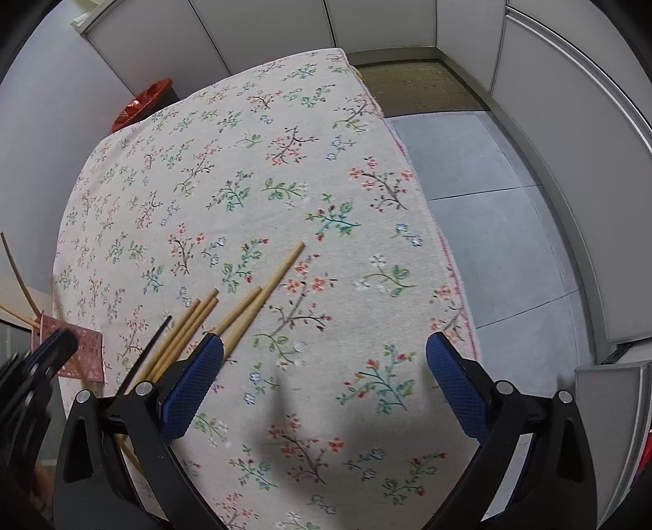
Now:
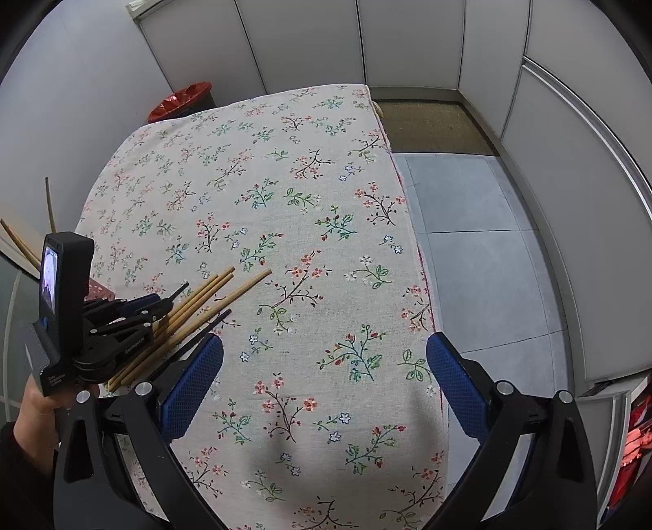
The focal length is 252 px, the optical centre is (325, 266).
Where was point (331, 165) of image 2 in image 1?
[314, 142]
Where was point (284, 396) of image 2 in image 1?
[304, 439]
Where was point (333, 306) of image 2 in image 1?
[345, 326]
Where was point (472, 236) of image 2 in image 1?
[476, 199]
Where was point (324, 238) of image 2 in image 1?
[321, 237]
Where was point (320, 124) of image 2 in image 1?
[294, 97]
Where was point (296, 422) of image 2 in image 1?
[323, 464]
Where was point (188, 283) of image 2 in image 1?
[170, 315]
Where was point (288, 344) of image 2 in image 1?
[297, 380]
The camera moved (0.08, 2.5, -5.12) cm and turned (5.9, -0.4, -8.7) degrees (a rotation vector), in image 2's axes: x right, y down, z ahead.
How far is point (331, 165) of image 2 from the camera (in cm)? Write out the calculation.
In image 1: (314, 142)
Lens distortion: too large to triangulate
Depth ≈ 28.8 cm
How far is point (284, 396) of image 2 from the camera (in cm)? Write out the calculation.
In image 1: (304, 439)
Lens distortion: too large to triangulate
Depth ≈ 18.2 cm
